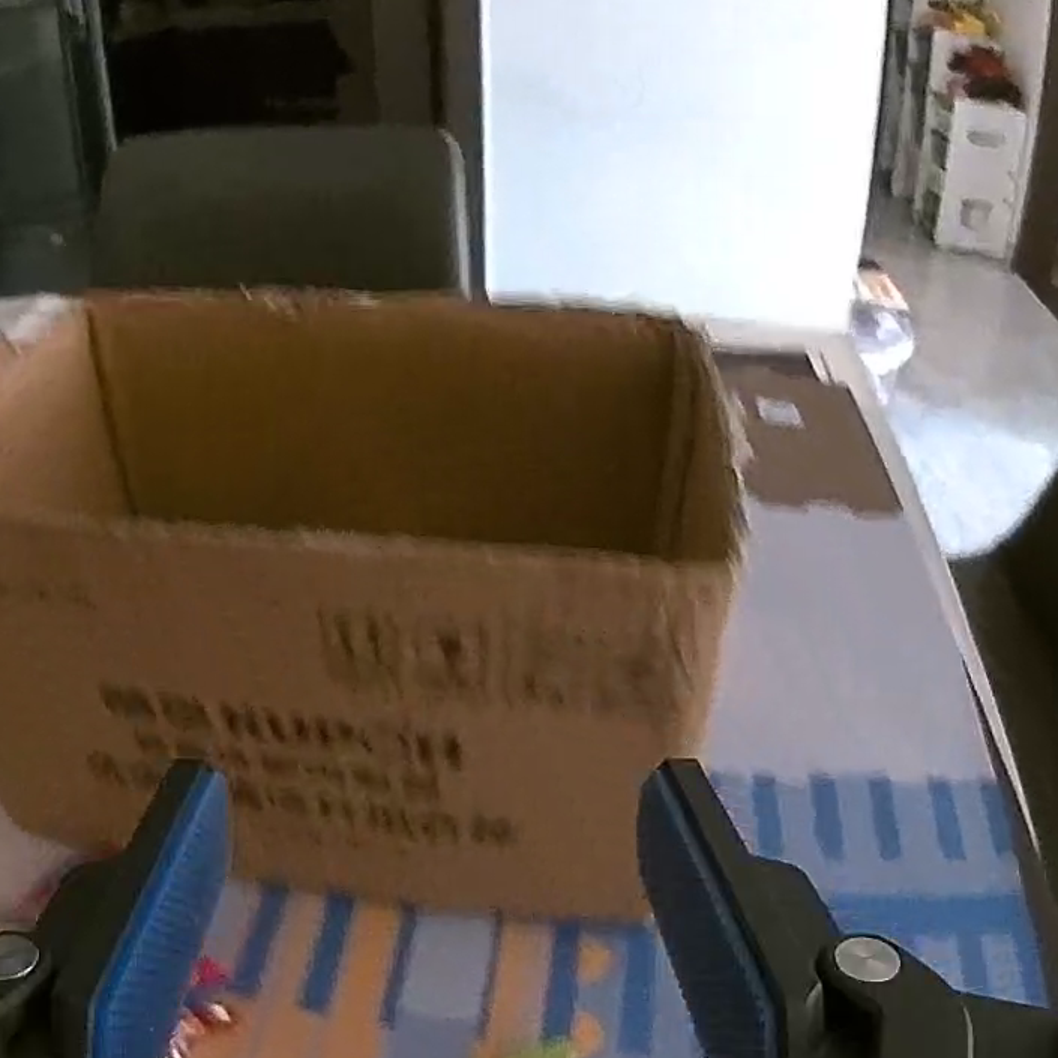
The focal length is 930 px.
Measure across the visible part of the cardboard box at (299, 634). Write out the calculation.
Physical size ≈ 20.2 cm
Endpoints: (280, 881), (326, 296)
Apparent size = sqrt((326 - 280)^2 + (881 - 296)^2) = 587 px
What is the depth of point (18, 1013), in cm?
6.6
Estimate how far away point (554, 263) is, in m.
1.422
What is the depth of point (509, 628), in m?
0.203
